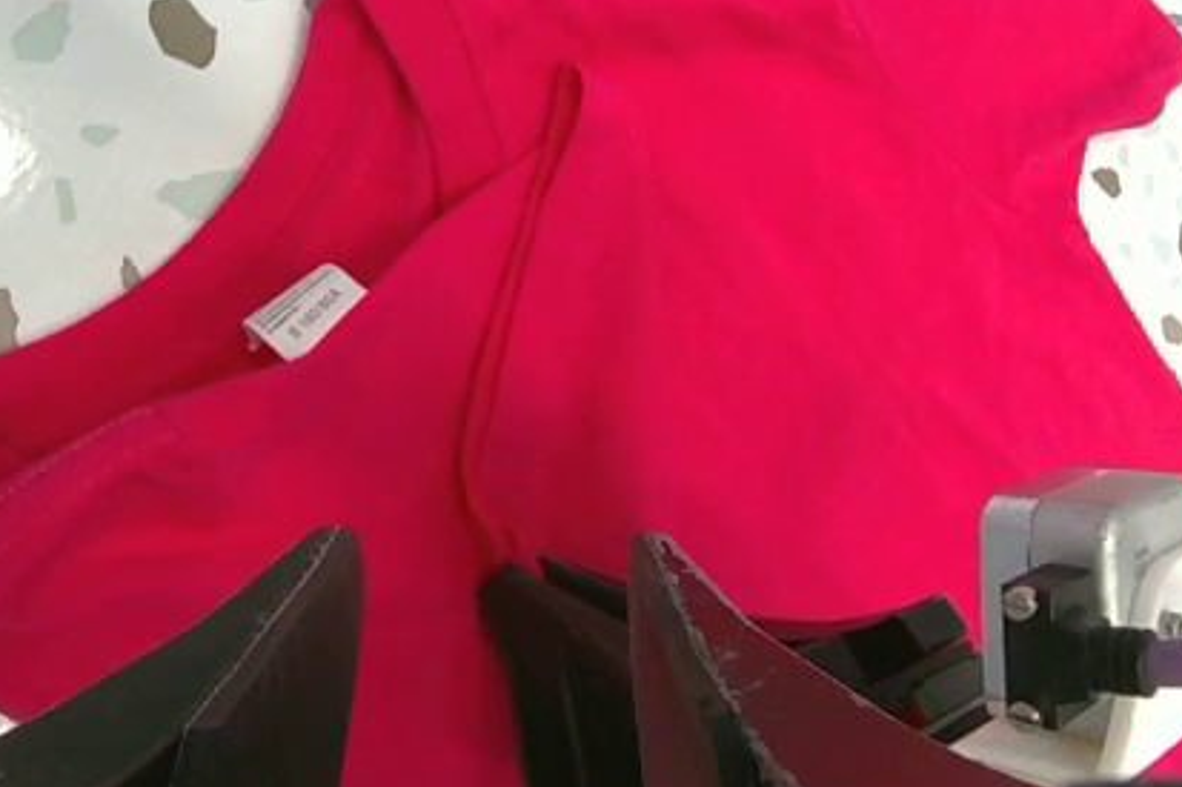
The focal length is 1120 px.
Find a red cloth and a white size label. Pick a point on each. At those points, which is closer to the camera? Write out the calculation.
Red cloth: at (685, 144), depth ~ 34.4 cm
White size label: at (327, 293), depth ~ 26.1 cm
Comparison: 26.1 < 34.4
Answer: white size label
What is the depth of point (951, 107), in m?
0.401
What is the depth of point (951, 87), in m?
0.401
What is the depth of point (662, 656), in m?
0.104
